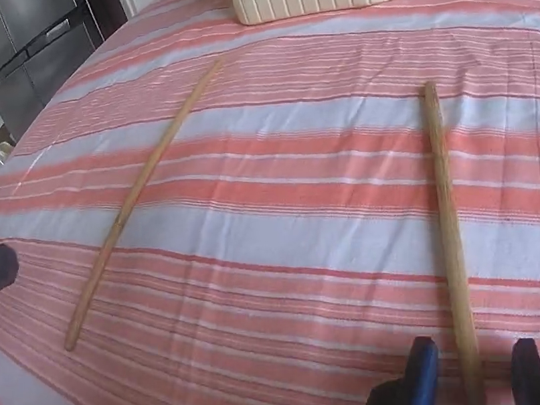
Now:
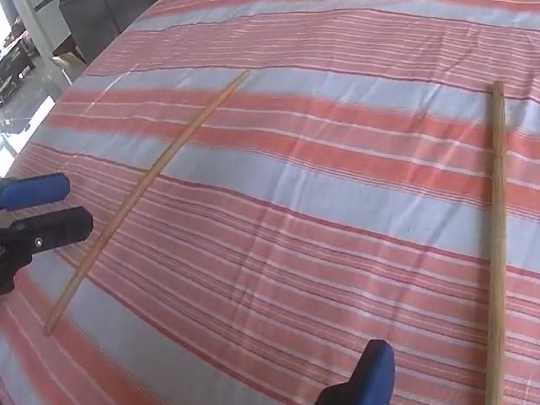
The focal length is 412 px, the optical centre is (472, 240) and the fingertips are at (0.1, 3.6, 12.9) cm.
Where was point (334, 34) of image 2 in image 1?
[248, 68]
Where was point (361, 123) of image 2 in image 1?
[284, 152]
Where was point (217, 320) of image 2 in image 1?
[156, 400]
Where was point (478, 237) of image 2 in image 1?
[432, 251]
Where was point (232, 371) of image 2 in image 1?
out of view
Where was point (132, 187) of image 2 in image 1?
[58, 264]
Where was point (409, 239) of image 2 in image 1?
[354, 269]
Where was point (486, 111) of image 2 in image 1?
[419, 115]
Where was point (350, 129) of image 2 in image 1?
[273, 160]
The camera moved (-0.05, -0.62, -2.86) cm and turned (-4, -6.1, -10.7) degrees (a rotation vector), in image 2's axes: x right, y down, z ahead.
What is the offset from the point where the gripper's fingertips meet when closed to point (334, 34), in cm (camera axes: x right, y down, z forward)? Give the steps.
Same point in image 1: (248, 68)
Lens distortion: too large to triangulate
Depth ≈ 27.4 cm
Right of the camera ≈ -10.5 cm
Down from the camera ≈ -15.7 cm
Offset = (right, down, depth) − fingertips = (-10.5, -15.7, 27.4) − (0.1, 3.6, 12.9) = (-10.6, -19.3, 14.5) cm
Between the fingers? no
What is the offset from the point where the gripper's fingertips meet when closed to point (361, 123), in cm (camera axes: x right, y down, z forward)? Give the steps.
Same point in image 1: (284, 152)
Lens distortion: too large to triangulate
Depth ≈ 22.2 cm
Right of the camera ≈ -6.3 cm
Down from the camera ≈ -6.6 cm
Offset = (right, down, depth) − fingertips = (-6.3, -6.6, 22.2) − (0.1, 3.6, 12.9) = (-6.4, -10.2, 9.3) cm
Between the fingers? no
